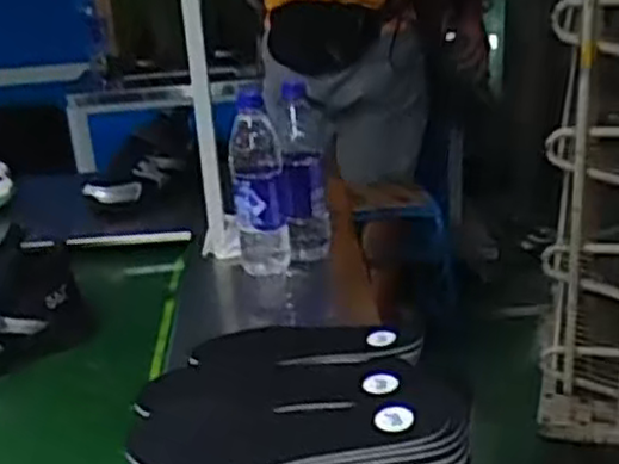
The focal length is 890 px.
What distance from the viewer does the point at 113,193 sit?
4.168ft

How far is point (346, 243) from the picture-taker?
1230mm

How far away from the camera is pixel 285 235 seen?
1095 millimetres

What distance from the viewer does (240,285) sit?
110.4 cm

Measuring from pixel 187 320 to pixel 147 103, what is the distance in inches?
38.72

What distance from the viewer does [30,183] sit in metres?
1.288

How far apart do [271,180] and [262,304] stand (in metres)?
0.168

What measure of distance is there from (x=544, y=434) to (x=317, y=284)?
730 millimetres

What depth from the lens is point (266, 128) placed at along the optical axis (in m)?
1.031

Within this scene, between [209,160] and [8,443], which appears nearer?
[8,443]

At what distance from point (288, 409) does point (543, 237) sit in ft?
7.618

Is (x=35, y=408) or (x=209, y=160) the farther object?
(x=209, y=160)

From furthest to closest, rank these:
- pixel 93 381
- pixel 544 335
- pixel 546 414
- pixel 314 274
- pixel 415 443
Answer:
pixel 544 335
pixel 546 414
pixel 314 274
pixel 93 381
pixel 415 443

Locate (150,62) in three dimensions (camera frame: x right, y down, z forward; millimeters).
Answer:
(-407, -432, 2307)

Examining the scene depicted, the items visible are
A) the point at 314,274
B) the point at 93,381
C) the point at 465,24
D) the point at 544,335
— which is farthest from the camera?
the point at 544,335

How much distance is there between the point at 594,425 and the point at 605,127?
22.12 inches

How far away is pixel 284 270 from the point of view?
1107mm

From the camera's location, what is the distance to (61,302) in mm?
990

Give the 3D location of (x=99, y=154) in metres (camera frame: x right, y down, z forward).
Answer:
(-0.502, -0.184, 2.136)

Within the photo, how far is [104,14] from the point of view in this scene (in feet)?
7.407

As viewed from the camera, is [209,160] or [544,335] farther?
[544,335]

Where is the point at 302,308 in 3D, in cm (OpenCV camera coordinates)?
(-0.9, 9.8, 112.6)

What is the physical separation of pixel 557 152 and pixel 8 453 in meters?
1.014
